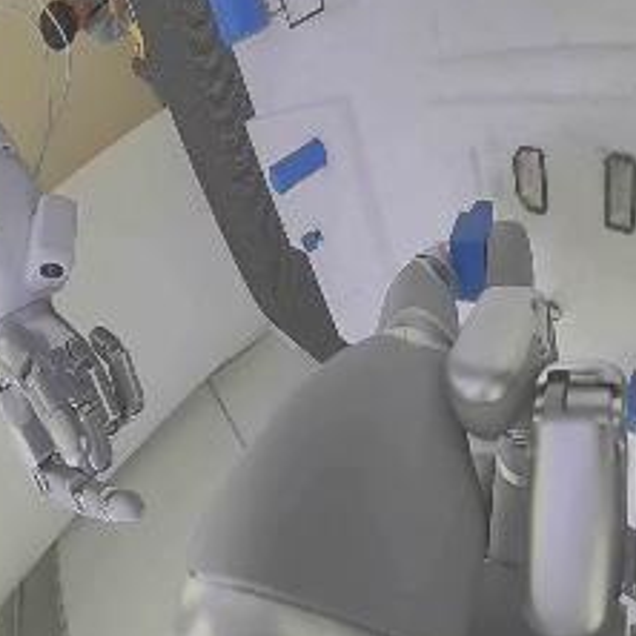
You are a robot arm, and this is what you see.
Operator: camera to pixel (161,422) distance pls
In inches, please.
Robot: About 60.5 in.
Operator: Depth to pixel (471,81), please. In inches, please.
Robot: 5.3 in from the camera.
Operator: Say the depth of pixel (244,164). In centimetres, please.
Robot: I'd say 43.0 cm.
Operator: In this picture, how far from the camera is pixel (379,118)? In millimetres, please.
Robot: Its depth is about 195 mm.
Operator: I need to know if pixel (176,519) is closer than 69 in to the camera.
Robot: Yes
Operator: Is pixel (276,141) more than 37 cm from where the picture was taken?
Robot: No
